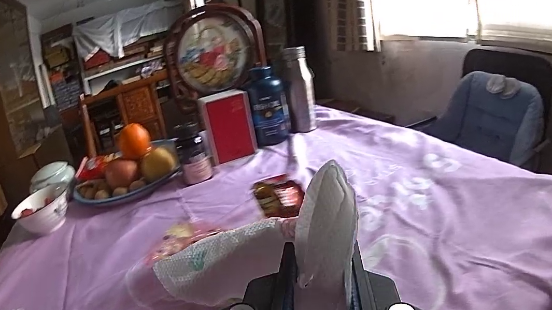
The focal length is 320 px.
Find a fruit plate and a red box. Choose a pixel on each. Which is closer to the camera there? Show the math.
Fruit plate: pixel (127, 171), depth ≈ 57.3 cm
Red box: pixel (228, 126), depth ≈ 65.4 cm
Compare the depths: 57.3 < 65.4
Closer to the camera: fruit plate
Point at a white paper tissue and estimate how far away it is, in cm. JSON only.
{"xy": [325, 232], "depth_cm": 10.1}
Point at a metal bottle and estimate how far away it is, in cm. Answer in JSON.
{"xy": [299, 88], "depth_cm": 76.3}
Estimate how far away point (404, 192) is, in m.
0.476
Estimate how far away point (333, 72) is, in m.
2.011
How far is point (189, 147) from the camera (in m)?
0.570
